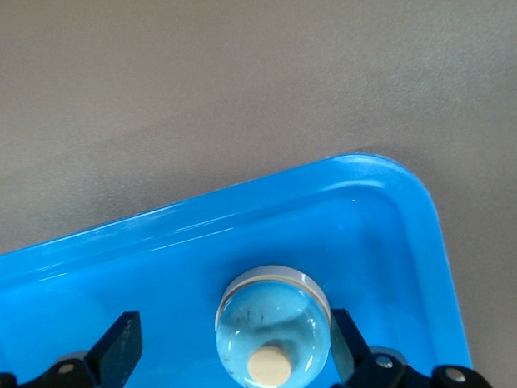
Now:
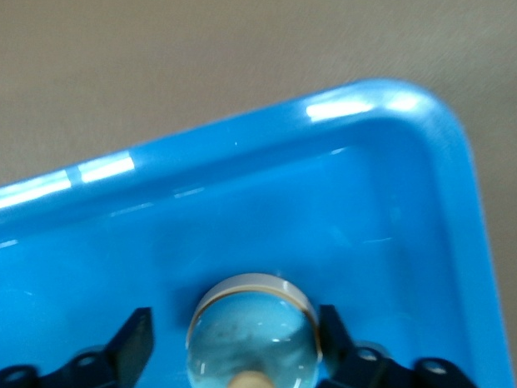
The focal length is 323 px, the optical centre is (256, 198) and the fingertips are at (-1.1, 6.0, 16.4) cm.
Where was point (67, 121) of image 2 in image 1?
[105, 178]
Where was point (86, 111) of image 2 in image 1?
[120, 171]
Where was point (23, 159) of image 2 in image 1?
[72, 208]
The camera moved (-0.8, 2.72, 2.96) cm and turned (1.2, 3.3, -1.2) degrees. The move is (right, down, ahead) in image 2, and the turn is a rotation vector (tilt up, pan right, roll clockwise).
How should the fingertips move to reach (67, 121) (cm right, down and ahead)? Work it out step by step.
In image 1: (105, 178)
Lens distortion: small
Corrected for the turn = (105, 178) rotated by (-1.2, -3.3, 1.2) degrees = (82, 181)
Disparity in y = 181 - 121 = 60 px
Pixels from centre = 181 - 198 = -17 px
Depth = (focal length * move down - pixels from centre * move ahead) / disparity = (323 * 2.72 - (-17) * 2.96) / 60 = (878.56 - (-50.32)) / 60 = 928.88 / 60 = 15.5 cm
Right of the camera ≈ -9.2 cm
Down from the camera ≈ -3.8 cm
Offset = (right, down, depth) - fingertips = (-9.2, -3.8, 15.5) - (-1.1, 6.0, 16.4) = (-8.1, -9.8, -0.9) cm
Would the fingertips close on that exact spot? no
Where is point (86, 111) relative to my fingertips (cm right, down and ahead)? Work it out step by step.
In image 1: (120, 171)
Lens distortion: small
Corrected for the turn = (120, 171) rotated by (-1.2, -3.3, 1.2) degrees = (98, 174)
Disparity in y = 174 - 111 = 63 px
Pixels from centre = 174 - 198 = -24 px
Depth = (focal length * move down - pixels from centre * move ahead) / disparity = (323 * 2.72 - (-24) * 2.96) / 63 = (878.56 - (-71.04)) / 63 = 949.6 / 63 = 15.1 cm
Right of the camera = (x - centre x) * depth / focal length = (86 - 256) * 15.1 / 323 = -7.9 cm
Down from the camera = (y - centre y) * depth / focal length = (111 - 198) * 15.1 / 323 = -4.1 cm
Offset = (right, down, depth) - fingertips = (-7.9, -4.1, 15.1) - (-1.1, 6.0, 16.4) = (-6.8, -10.1, -1.3) cm
Would the fingertips close on that exact spot? no
